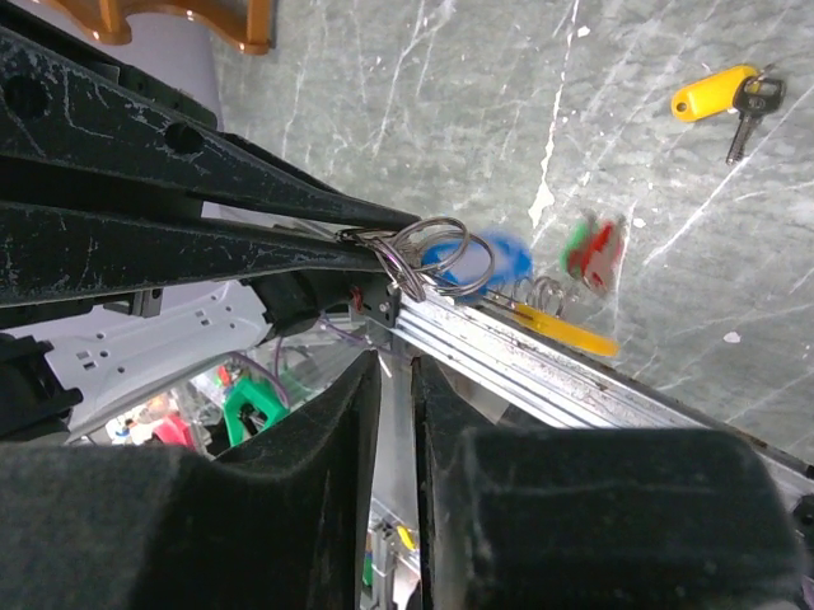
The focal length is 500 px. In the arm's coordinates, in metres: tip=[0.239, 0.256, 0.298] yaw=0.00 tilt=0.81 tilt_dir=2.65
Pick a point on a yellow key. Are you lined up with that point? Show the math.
Yellow key: at (705, 98)
Going straight down, the gripper lands at: (703, 166)
Error right in the image ≈ -0.009 m
Error up in the image ≈ 0.042 m
Image right, in the arm's axes = (cos(yaw), sin(yaw)) = (cos(0.00), sin(0.00)) = (1.000, 0.000)
Image up, in the arm's axes = (-sin(yaw), cos(yaw)) = (0.000, 1.000)
Move = error right × image right + error up × image up = -0.009 × (1.000, 0.000) + 0.042 × (0.000, 1.000) = (-0.009, 0.042) m
New position = tip + move = (0.239, 0.256) + (-0.009, 0.042) = (0.230, 0.298) m
Length of the move = √((-0.009)² + 0.042²) = 0.043 m
Lined up (within 0.02 m)? 0.043 ≥ 0.02, so no
